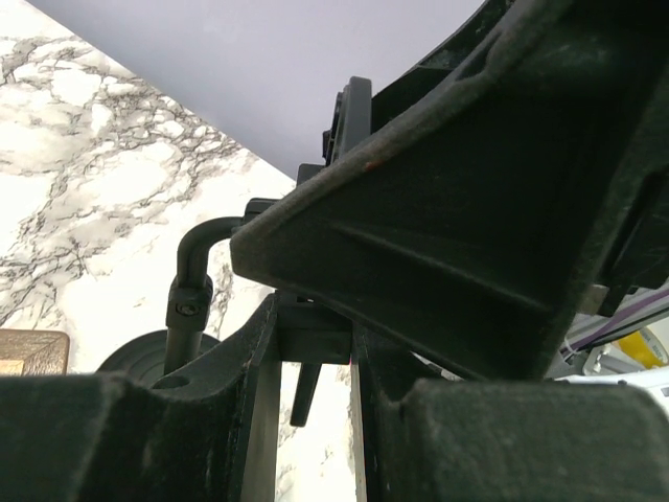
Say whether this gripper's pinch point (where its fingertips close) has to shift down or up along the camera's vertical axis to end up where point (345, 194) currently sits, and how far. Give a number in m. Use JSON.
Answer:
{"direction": "up", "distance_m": 0.031}

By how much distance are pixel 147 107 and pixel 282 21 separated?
0.176m

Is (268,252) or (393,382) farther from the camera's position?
(268,252)

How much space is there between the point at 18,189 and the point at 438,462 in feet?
1.301

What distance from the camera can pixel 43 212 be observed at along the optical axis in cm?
32.4

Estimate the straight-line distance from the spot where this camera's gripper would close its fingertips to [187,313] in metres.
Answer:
0.064

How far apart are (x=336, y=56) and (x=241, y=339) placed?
0.434m

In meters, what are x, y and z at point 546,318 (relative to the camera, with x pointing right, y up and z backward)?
(0.039, -0.012, -0.075)

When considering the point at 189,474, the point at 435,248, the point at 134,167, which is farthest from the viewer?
the point at 134,167

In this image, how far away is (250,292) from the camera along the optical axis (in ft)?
1.291

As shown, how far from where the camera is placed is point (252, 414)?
8.2 centimetres

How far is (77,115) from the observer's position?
0.393m

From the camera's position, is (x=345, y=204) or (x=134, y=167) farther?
(x=134, y=167)

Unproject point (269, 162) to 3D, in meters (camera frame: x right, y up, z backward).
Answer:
(-0.092, 0.126, -0.555)

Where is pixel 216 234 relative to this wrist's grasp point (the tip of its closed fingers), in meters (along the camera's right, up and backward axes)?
(-0.040, 0.027, -0.007)

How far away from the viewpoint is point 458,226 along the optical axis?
81 millimetres

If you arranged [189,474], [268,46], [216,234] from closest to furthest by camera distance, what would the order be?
[189,474] → [216,234] → [268,46]

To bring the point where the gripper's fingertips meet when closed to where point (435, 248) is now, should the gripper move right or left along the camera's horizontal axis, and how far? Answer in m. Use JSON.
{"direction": "right", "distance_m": 0.026}

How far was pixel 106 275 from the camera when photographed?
1.068ft

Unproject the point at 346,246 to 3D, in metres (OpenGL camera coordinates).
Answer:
(0.002, 0.002, -0.091)

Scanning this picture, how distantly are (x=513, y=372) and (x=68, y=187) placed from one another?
0.383m

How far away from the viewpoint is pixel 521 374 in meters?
0.085

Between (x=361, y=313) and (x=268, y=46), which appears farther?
(x=268, y=46)

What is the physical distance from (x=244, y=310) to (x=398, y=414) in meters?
0.349

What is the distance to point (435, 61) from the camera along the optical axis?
14.1 centimetres

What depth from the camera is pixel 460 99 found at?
6.4 centimetres

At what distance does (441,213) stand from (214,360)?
0.187 feet
